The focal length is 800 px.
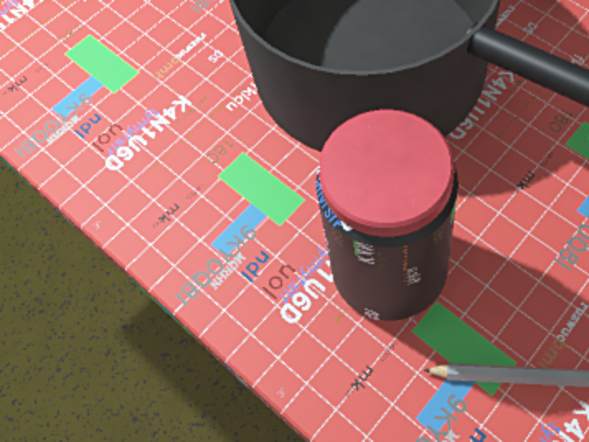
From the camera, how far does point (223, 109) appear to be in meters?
0.647

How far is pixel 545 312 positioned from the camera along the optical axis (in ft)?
1.783

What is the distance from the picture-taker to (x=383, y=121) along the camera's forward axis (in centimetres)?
45.4

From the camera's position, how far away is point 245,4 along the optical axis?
611 millimetres

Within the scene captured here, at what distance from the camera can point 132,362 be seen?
148.7cm

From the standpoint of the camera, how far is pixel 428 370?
0.530 meters

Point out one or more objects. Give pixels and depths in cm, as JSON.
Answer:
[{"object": "jar", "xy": [388, 211], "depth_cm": 42.9}]

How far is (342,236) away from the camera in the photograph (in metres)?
0.453

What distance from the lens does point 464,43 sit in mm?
512
